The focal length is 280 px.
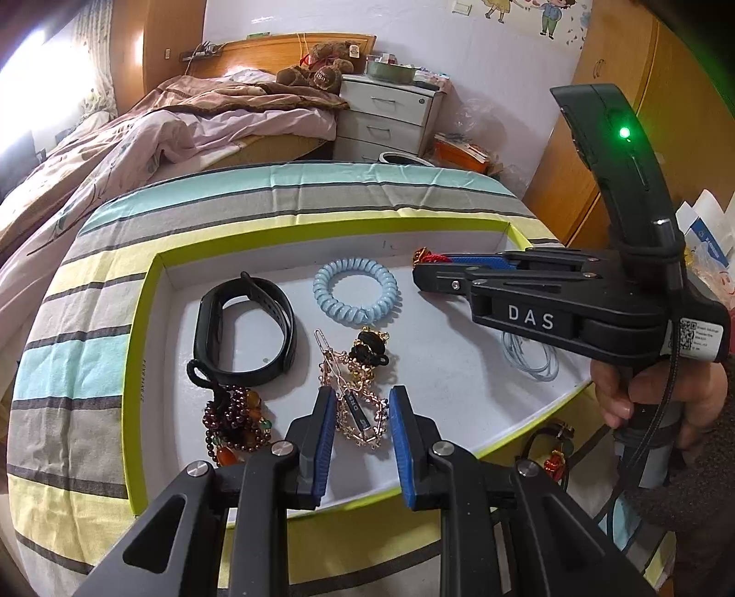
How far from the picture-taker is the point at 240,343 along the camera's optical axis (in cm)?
14.4

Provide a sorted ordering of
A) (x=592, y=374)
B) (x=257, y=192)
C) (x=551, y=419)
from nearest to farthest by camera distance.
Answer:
(x=592, y=374), (x=551, y=419), (x=257, y=192)

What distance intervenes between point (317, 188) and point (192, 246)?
0.156 meters

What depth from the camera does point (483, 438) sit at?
13.1 centimetres

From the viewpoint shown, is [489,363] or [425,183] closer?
[489,363]

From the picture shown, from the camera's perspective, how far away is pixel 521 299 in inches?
3.46

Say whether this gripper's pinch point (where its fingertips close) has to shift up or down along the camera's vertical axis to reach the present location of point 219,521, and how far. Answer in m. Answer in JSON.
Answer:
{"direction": "down", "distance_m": 0.022}

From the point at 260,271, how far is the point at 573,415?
0.766ft

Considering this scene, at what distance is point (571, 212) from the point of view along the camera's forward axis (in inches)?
27.95

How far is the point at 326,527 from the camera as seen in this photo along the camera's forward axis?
3.84 inches

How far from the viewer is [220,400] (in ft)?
0.333

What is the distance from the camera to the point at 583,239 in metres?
0.693

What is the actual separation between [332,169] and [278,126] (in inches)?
27.18

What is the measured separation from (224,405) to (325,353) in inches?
2.33

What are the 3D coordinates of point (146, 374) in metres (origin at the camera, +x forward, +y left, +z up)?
(0.106, 0.107, -0.026)

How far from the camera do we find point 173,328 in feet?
0.464

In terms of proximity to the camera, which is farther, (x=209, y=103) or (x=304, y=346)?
(x=209, y=103)

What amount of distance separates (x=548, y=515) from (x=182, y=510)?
0.098 metres

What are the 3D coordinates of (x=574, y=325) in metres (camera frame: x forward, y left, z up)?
(0.074, -0.069, -0.001)

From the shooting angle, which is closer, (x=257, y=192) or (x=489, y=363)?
(x=489, y=363)

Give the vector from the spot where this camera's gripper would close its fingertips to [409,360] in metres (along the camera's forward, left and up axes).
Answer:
(0.023, -0.025, 0.013)

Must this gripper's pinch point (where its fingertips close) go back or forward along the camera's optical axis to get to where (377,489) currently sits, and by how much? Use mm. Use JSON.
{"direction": "back", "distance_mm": 21}

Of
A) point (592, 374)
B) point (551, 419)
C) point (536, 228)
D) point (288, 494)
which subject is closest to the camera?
point (288, 494)

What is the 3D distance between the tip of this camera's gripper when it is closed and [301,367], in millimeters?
36

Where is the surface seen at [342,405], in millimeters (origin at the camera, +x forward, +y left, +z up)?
(128, 11, -39)

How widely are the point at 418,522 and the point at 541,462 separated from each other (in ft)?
0.269

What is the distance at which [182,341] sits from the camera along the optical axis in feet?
0.453
